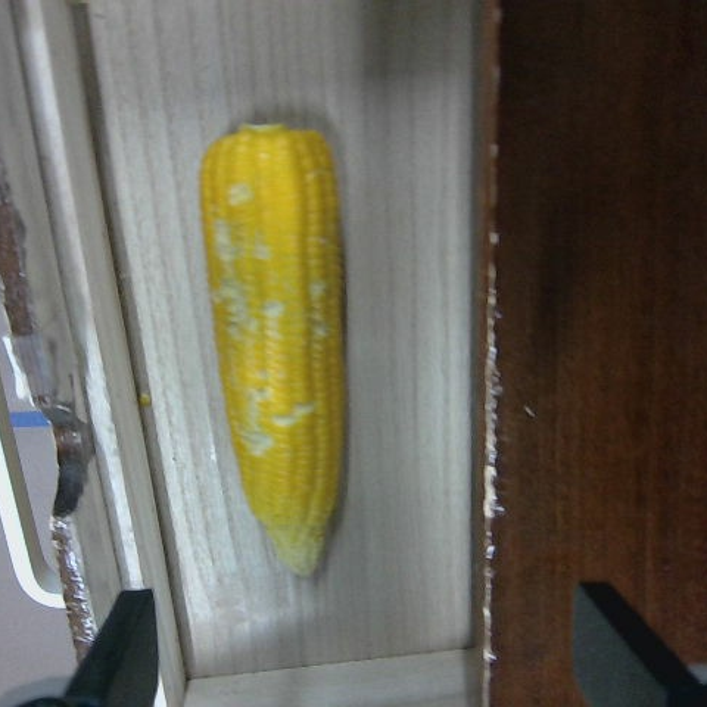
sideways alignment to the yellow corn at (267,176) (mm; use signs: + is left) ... 26
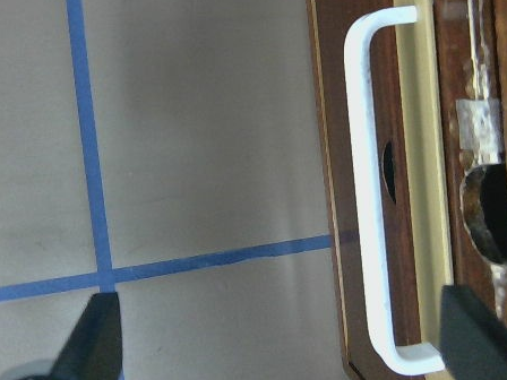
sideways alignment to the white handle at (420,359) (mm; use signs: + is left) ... -72
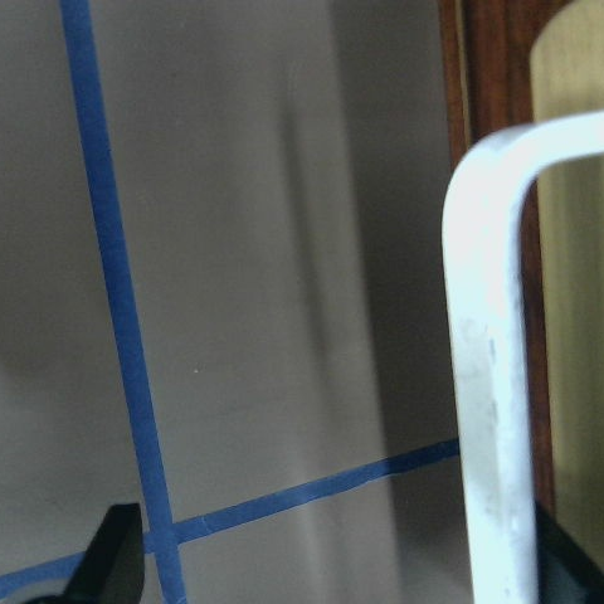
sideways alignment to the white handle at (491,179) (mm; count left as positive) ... -34
